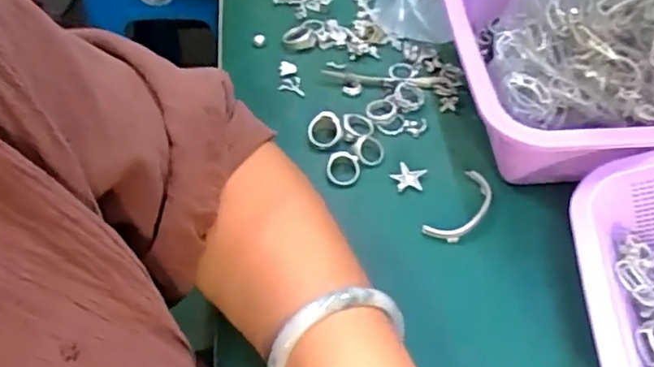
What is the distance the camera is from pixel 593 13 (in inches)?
12.96

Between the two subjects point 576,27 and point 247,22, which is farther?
point 247,22

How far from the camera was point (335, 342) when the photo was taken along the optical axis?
0.25 metres

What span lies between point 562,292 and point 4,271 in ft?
1.02

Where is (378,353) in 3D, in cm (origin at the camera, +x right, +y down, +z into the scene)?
(2.2, 7.2, 25.0)

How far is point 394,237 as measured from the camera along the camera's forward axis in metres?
0.40

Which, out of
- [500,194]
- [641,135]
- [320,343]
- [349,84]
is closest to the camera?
[320,343]

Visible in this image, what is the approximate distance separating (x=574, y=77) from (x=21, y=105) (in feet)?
1.01

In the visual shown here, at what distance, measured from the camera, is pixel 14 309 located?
192 millimetres

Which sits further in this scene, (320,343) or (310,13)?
(310,13)

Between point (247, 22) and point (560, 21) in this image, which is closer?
point (560, 21)

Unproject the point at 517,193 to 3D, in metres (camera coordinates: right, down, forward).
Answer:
(0.134, 0.007, 0.415)

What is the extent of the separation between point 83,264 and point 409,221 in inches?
9.09

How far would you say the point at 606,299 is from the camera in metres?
0.33

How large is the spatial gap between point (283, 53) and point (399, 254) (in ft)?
0.68

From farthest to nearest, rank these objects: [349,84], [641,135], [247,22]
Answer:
[247,22] > [349,84] > [641,135]

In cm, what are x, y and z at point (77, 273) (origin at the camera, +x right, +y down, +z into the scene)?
(-9.1, 3.3, 22.0)

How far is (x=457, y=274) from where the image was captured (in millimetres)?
389

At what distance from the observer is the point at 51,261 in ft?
0.70

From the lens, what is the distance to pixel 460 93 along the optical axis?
0.47 metres

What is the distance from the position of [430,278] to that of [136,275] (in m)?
0.21

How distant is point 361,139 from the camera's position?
43.1 cm

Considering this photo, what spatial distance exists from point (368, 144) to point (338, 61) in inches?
3.89
